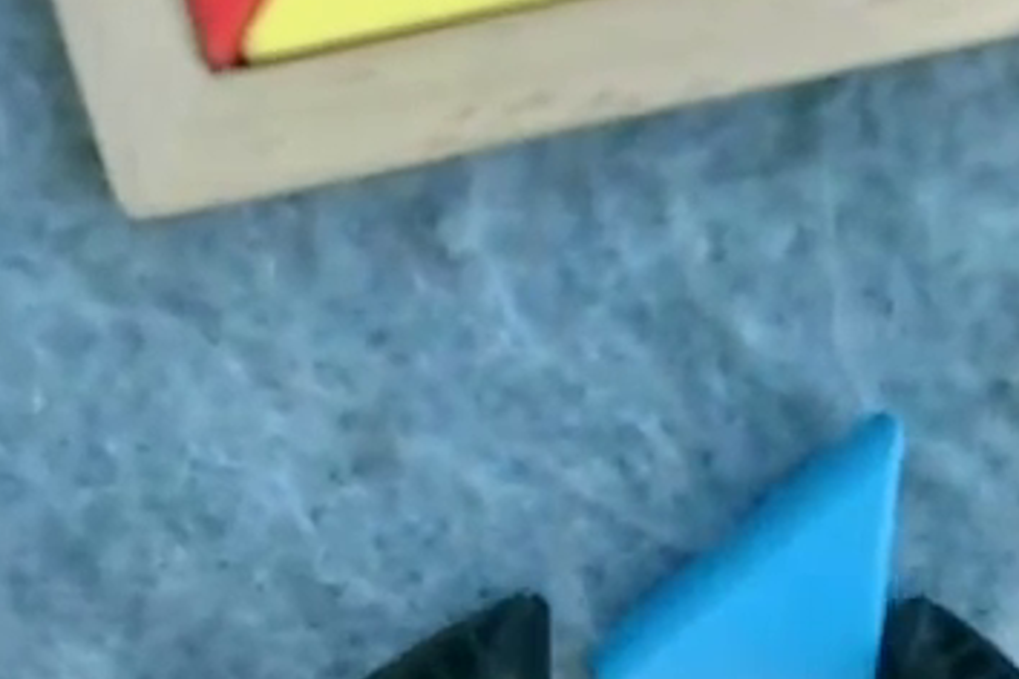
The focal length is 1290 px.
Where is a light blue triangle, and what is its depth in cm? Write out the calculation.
Location: (744, 663)
Edge pixels: (607, 641), (873, 669)
Span in pixels = √((873 − 607)² + (669 − 641)²) = 267 px
Physical span ≈ 2.3 cm
Depth = focal length × physical span ÷ span in pixels = 1290 × 2.3 ÷ 267 = 11.1 cm
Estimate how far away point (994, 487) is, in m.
0.115
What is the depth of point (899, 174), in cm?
10.8
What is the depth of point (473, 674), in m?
0.106
